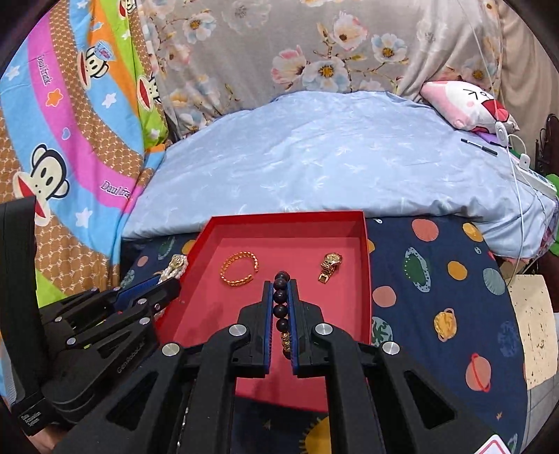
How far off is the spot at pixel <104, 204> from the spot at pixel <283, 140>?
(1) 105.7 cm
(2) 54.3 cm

(2)

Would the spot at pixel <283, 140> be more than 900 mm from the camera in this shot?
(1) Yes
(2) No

(2)

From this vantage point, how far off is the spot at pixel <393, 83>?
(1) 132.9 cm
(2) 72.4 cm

(2)

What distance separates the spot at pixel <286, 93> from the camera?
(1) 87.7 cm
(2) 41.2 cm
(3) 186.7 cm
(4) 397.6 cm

(1)

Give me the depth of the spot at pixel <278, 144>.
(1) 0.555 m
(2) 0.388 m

(1)

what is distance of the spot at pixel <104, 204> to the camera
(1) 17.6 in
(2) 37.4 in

(1)

